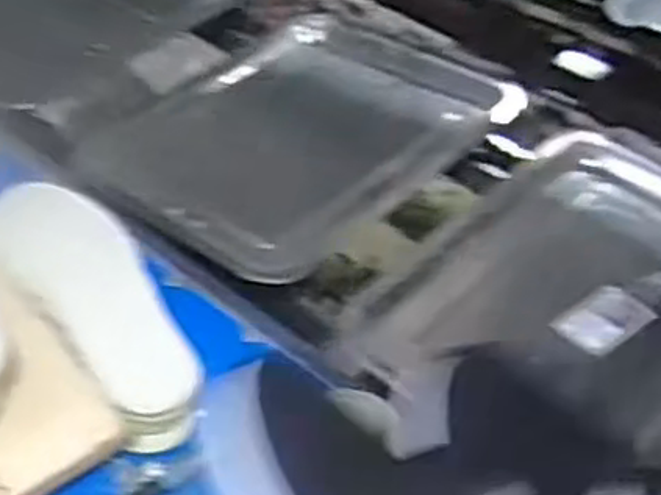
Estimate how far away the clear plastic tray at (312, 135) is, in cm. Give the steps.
Endpoints: (73, 168), (500, 92)
True span ≈ 40.5 cm
Span in the image = √((500 - 73)² + (168 - 92)²) = 434 px
Focal length ≈ 980 px
Depth = focal length × true span / span in the image = 980 × 40.5 / 434 = 91.5 cm
